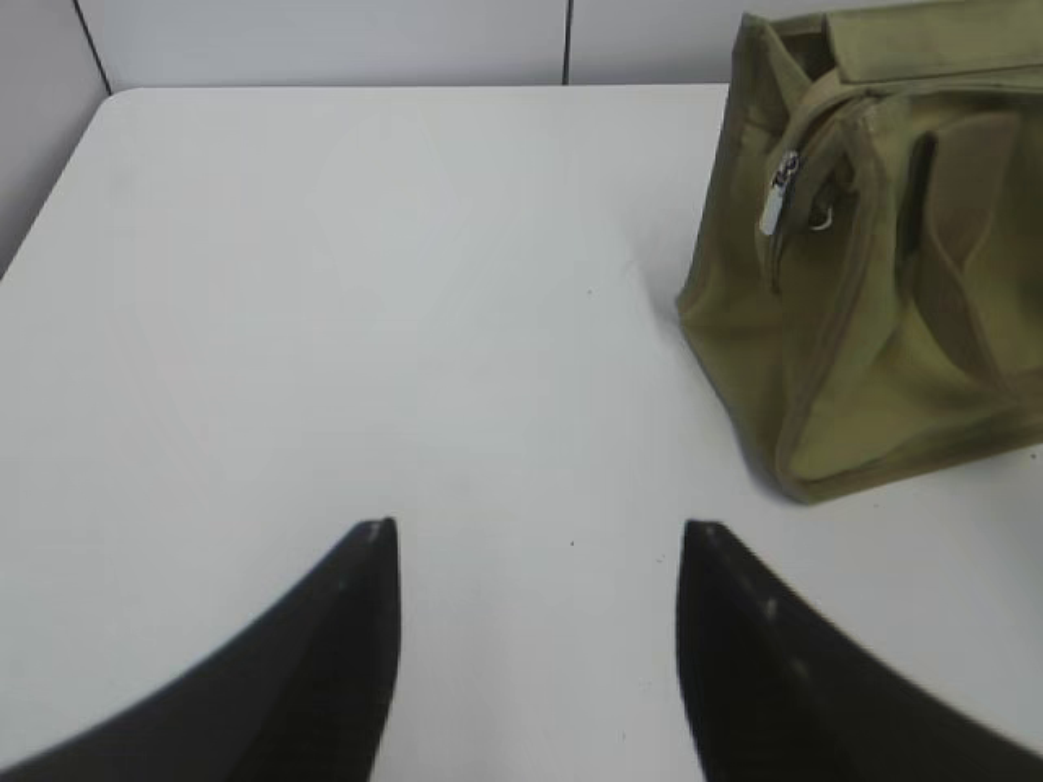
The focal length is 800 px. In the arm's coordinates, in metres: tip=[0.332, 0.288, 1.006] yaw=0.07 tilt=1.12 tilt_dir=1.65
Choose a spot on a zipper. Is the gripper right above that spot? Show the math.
Zipper: pixel (774, 209)
Spot straight below the gripper: below the image
Error right in the image ≈ 0.109 m
Error up in the image ≈ 0.241 m
Image right, in the arm's axes = (cos(yaw), sin(yaw)) = (cos(0.07), sin(0.07)) = (0.998, 0.070)
Image up, in the arm's axes = (-sin(yaw), cos(yaw)) = (-0.070, 0.998)
Move = error right × image right + error up × image up = 0.109 × (0.998, 0.070) + 0.241 × (-0.070, 0.998) = (0.092, 0.248) m
Target = tip + move = (0.332, 0.288) + (0.092, 0.248) = (0.424, 0.536) m
Distance to move = √(0.092² + 0.248²) = 0.265 m
Lined up (within 0.02 m)? 0.265 ≥ 0.02, so no
